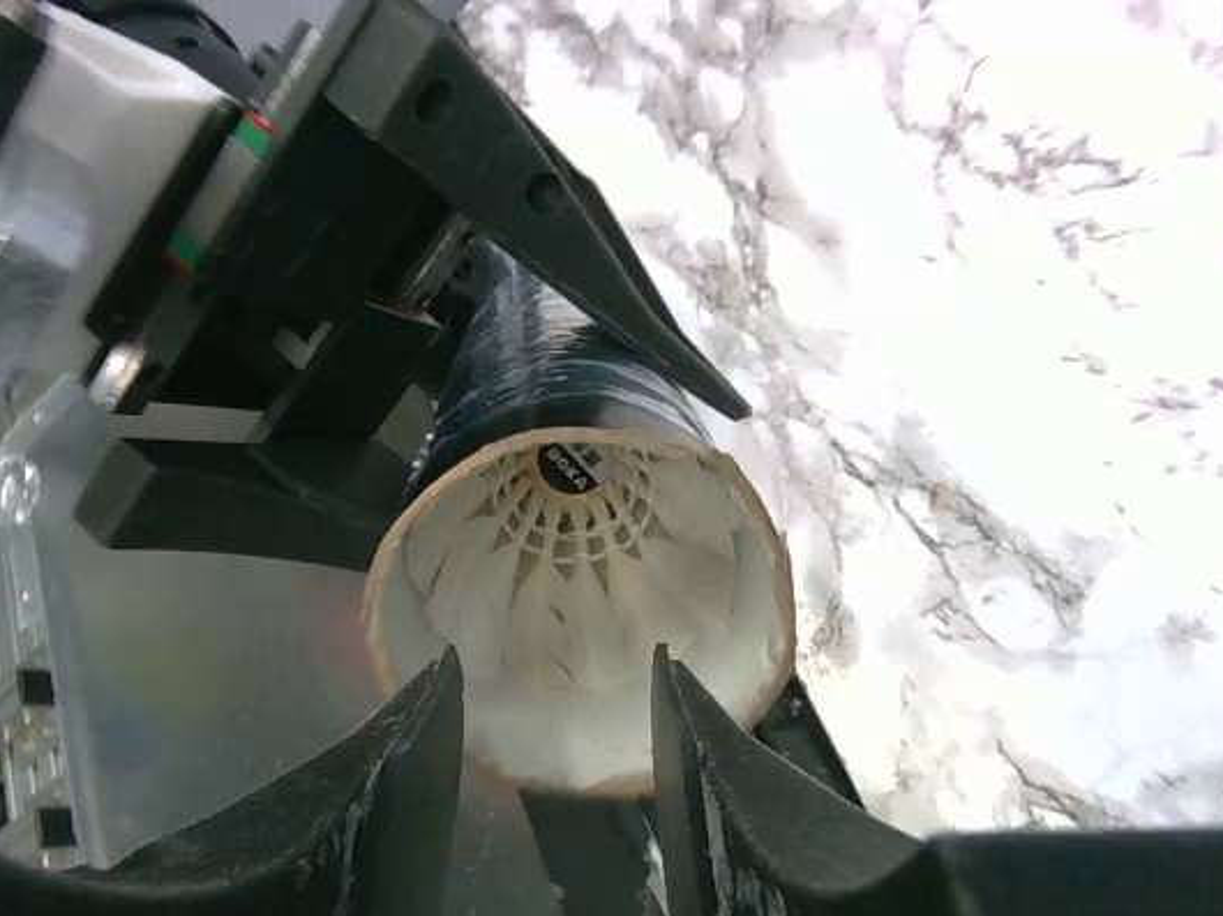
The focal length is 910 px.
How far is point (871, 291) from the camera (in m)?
0.42
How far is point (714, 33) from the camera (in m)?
0.50
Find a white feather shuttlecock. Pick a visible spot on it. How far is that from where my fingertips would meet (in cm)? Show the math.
Where the fingertips would meet: pixel (555, 678), depth: about 14.9 cm
White feather shuttlecock: pixel (552, 582), depth: about 18.7 cm
Forward = object depth - fingertip depth = 18.7 - 14.9 = 3.8 cm
Right of the fingertips: about -0.2 cm
Down from the fingertips: about -1.5 cm
Total distance = sqrt(forward^2 + right^2 + down^2) = sqrt(3.8^2 + (-0.2)^2 + (-1.5)^2) = 4.1 cm
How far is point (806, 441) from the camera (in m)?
0.43
